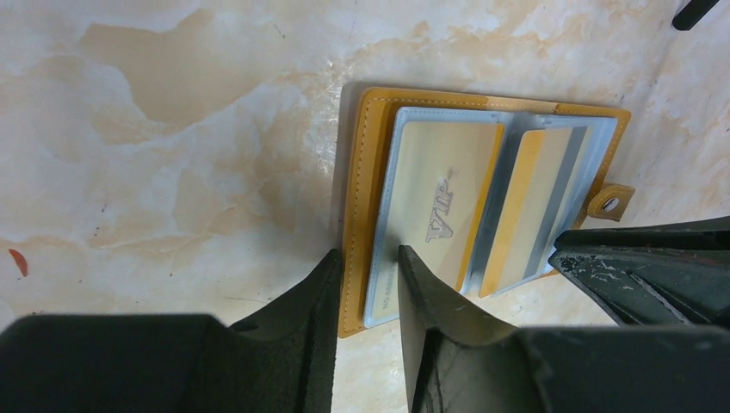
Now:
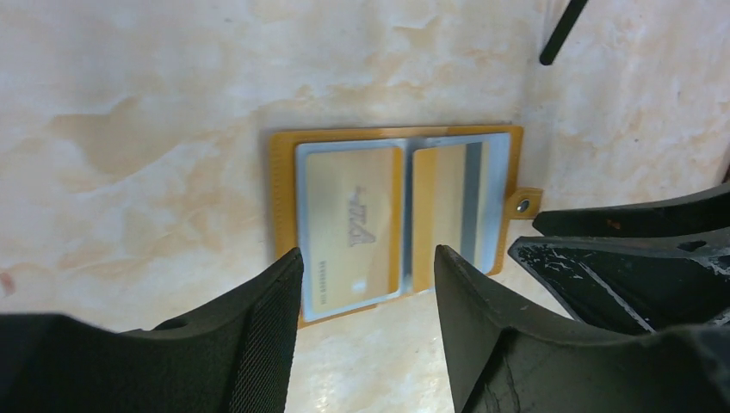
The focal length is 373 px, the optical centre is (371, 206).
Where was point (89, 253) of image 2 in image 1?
[131, 226]
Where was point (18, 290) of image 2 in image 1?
[35, 271]
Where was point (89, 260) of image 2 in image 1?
[131, 235]
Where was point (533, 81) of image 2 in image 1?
[657, 49]
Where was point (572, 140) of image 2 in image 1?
[672, 124]
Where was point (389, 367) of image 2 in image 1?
hidden
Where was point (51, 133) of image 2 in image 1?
[87, 53]
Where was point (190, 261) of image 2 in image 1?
[255, 241]
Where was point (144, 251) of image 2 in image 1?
[200, 227]
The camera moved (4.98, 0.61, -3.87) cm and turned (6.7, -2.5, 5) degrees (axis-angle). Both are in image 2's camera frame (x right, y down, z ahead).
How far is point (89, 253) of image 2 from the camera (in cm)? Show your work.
Match in image 1: (131, 226)
Lens distortion: small
With the camera's turn undone = (131, 226) rotated by (-6.7, 2.5, -5) degrees = (154, 289)
Disparity in x = 154 − 89 = 65 px
Pixels from centre = 154 − 371 = -217 px
Depth = (focal length × move right − pixels from centre × move ahead) ÷ disparity = (373 × 4.98 − (-217) × (-3.87)) ÷ 65 = (1857.54 − 839.79) ÷ 65 = 1017.75 ÷ 65 = 15.7 cm
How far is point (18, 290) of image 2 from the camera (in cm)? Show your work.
Match in image 1: (35, 271)
Lens distortion: small
With the camera's turn undone = (35, 271) rotated by (-6.7, 2.5, -5) degrees = (62, 342)
Disparity in y = 342 − 290 = 52 px
Pixels from centre = 342 − 206 = 136 px
Depth = (focal length × move down − pixels from centre × move ahead) ÷ disparity = (373 × 0.61 − 136 × (-3.87)) ÷ 52 = (227.53 − (-526.32)) ÷ 52 = 753.85 ÷ 52 = 14.5 cm
